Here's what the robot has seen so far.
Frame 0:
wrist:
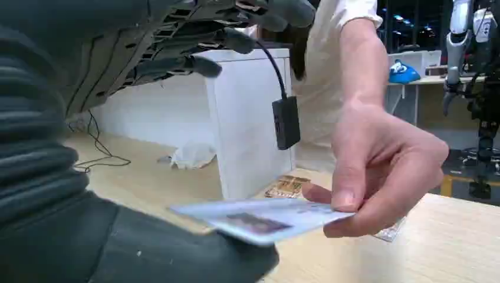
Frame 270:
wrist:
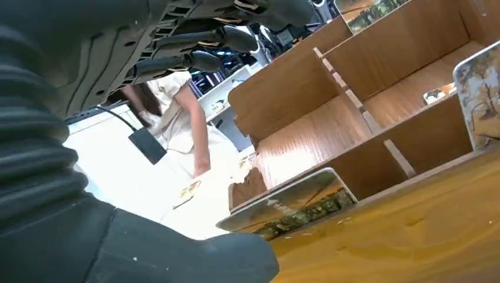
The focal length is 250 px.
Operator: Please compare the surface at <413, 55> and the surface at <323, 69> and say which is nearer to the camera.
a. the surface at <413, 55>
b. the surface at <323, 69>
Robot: a
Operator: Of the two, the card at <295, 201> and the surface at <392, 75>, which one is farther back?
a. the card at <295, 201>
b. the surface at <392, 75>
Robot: b
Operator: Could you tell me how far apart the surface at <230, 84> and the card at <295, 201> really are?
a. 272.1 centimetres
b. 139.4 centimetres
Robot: a
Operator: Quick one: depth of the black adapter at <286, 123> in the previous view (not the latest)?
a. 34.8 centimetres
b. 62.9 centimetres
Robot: a
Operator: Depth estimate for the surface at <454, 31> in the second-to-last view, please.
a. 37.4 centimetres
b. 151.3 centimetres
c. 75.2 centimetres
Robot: b
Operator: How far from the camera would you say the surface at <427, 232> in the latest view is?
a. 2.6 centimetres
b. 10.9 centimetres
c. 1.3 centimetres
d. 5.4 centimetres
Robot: b
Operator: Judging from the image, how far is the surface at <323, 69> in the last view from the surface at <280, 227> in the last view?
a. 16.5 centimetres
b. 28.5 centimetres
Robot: a
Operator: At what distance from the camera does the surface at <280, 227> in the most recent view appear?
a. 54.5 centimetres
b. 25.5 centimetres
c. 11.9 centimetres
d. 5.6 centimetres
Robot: c
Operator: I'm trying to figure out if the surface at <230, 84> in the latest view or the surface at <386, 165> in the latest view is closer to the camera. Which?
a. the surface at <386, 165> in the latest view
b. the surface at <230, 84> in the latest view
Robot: a
